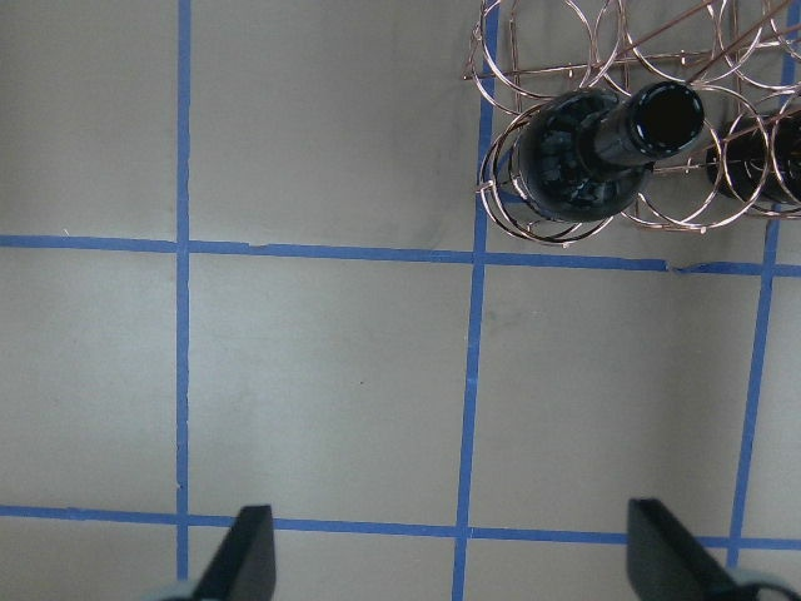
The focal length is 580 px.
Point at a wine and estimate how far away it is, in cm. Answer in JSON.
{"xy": [591, 147], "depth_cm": 27.3}
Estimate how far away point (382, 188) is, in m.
0.471
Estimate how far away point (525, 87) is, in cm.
46.1
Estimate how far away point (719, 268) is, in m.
0.475
